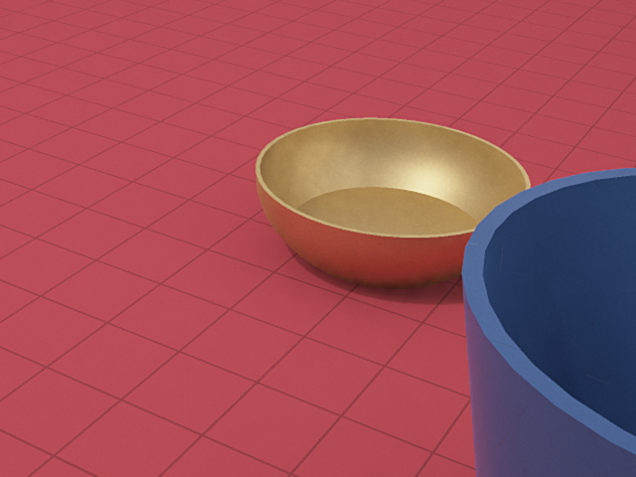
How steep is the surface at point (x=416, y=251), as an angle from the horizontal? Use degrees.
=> 81
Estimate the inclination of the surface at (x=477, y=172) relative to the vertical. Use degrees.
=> 22
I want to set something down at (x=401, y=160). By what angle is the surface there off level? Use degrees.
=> 61
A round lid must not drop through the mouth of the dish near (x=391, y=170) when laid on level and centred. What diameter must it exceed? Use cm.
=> 7.7
